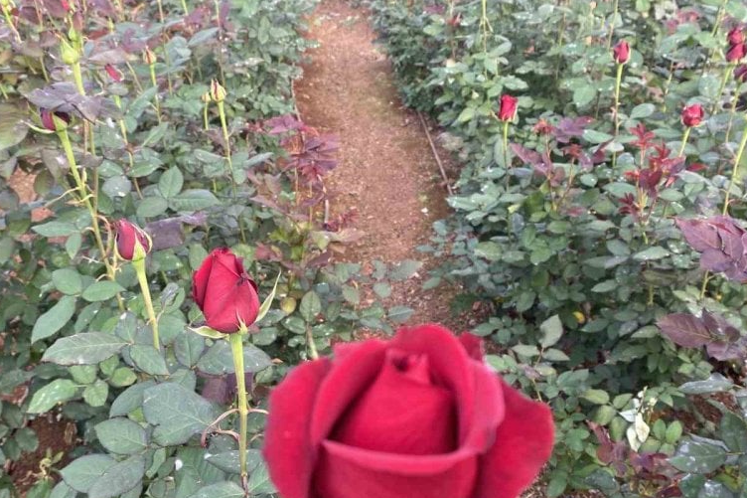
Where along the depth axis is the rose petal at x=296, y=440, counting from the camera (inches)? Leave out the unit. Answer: 8.7
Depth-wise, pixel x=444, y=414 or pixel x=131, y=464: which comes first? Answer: pixel x=444, y=414
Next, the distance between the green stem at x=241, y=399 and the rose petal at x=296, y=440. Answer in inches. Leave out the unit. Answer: 7.6
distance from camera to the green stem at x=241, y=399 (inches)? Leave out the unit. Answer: 16.1
